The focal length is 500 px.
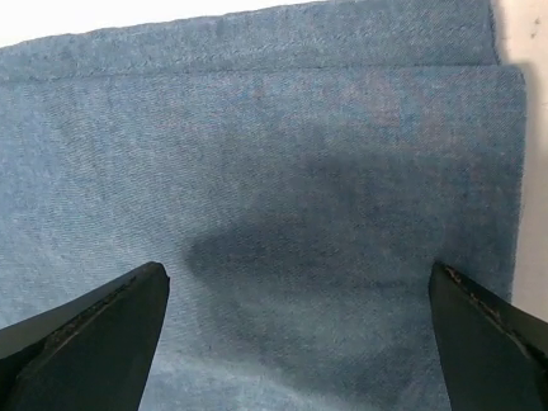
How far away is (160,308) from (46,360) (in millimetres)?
61

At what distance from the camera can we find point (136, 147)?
17.0cm

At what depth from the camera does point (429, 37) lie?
4.87 inches

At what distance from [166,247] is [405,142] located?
0.300 ft

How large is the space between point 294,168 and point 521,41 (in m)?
0.070

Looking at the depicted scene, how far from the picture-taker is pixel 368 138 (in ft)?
0.456

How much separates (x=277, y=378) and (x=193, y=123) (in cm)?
9.6

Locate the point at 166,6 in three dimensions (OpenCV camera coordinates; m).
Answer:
(-0.031, -0.058, 0.149)

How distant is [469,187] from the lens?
0.131 meters

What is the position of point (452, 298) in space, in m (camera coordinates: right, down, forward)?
(0.046, 0.024, 0.123)

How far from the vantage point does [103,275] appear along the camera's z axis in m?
0.195

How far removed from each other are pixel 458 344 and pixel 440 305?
0.059ft

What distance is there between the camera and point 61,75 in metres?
0.170

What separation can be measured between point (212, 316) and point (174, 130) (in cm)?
6.8

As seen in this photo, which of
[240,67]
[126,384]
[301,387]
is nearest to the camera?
[126,384]

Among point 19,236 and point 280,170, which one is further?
point 19,236

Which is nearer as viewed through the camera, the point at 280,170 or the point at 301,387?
the point at 280,170

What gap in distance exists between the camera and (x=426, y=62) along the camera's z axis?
126mm

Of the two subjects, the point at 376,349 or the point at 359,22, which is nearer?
the point at 359,22

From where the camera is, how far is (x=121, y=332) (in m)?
0.119

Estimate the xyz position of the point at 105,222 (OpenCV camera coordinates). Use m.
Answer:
(-0.061, 0.006, 0.186)

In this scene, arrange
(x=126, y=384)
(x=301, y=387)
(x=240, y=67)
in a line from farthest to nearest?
(x=301, y=387)
(x=240, y=67)
(x=126, y=384)

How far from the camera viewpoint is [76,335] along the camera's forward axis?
3.84 inches
